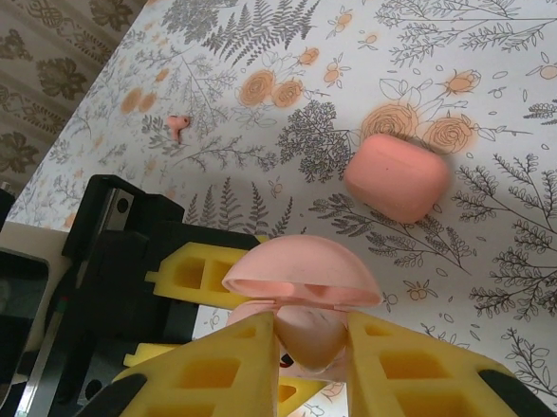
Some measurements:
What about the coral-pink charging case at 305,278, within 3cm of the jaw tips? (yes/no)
Yes
